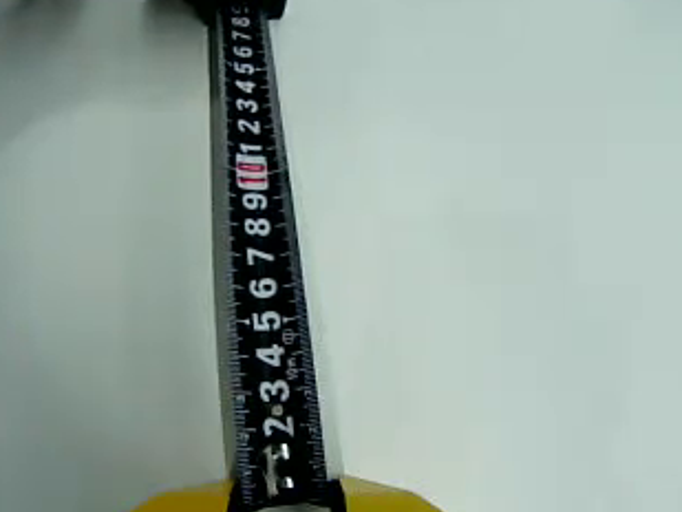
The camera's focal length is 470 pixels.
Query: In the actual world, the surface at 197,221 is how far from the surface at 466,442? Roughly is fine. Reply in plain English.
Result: Roughly 114 mm in a straight line.
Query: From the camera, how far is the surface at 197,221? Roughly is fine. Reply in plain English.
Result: Roughly 152 mm.
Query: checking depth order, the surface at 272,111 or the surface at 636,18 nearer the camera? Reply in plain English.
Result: The surface at 272,111, by the look of it.
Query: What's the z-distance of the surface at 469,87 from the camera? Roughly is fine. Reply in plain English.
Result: Maybe 190 mm.
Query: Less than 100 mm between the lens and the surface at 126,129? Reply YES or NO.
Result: NO
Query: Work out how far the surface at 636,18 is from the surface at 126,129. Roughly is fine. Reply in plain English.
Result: Approximately 320 mm.
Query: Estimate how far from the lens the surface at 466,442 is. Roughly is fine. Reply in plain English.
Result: Depth: 136 mm.
